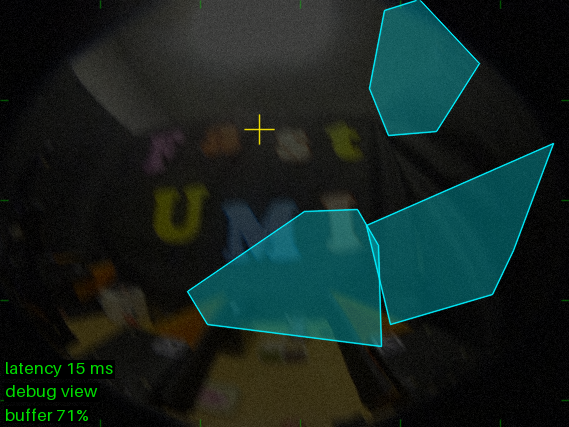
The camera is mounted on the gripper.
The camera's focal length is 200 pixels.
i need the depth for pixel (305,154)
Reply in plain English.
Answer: Its depth is about 983 millimeters.
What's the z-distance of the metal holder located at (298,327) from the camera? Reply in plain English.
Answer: Maybe 573 millimeters.
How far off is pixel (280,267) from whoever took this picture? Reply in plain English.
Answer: 807 millimeters.
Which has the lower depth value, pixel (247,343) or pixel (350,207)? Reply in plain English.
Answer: Pixel (247,343) is nearer the lens.
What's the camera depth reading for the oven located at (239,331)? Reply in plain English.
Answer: Estimated at 438 millimeters.
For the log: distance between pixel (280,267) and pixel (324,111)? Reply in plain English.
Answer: approx 1189 millimeters
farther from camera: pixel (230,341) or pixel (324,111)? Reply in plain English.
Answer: The more distant is pixel (324,111).
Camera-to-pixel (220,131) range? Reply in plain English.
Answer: 1048 millimeters from the camera.
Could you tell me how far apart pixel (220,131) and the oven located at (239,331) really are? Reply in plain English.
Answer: Around 1180 millimeters, point to point.
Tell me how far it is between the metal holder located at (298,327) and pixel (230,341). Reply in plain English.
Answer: Approximately 264 millimeters.
